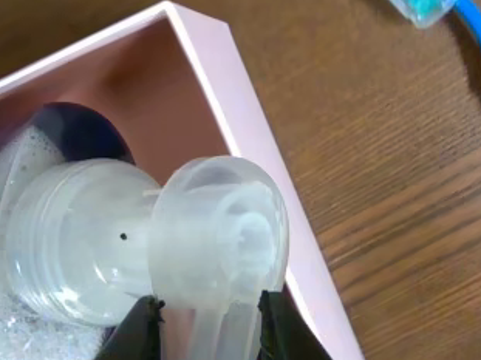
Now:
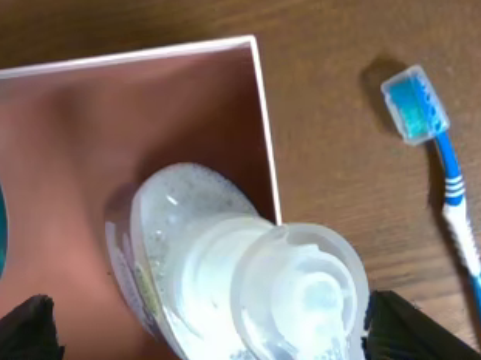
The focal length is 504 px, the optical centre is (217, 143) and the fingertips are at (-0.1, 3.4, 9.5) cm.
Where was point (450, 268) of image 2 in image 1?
out of view
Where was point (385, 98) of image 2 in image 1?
out of view
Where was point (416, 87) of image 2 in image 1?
out of view
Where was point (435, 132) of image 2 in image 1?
[450, 0]
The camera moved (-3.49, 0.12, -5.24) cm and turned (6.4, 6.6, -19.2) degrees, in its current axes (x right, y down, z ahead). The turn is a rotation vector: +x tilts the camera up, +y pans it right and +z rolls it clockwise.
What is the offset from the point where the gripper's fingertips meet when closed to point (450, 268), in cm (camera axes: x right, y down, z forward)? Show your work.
Match in image 1: out of view, so can't triangulate
Depth ~ 26.6 cm
Right of the camera = (x - centre x) * depth / focal length = (450 - 217) * 26.6 / 504 = 12.3 cm
Down from the camera = (y - centre y) * depth / focal length = (268 - 143) * 26.6 / 504 = 6.6 cm
Offset = (right, down, depth) - fingertips = (12.3, 6.6, 26.6) - (-0.1, 3.4, 9.5) = (12.4, 3.2, 17.1) cm
Is that point where the fingertips would close? no
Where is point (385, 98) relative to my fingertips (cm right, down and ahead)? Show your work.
Match in image 1: out of view, so can't triangulate
Depth ~ 26.1 cm
Right of the camera = (x - centre x) * depth / focal length = (385 - 217) * 26.1 / 504 = 8.7 cm
Down from the camera = (y - centre y) * depth / focal length = (98 - 143) * 26.1 / 504 = -2.3 cm
Offset = (right, down, depth) - fingertips = (8.7, -2.3, 26.1) - (-0.1, 3.4, 9.5) = (8.8, -5.7, 16.6) cm
Is that point where the fingertips would close? no
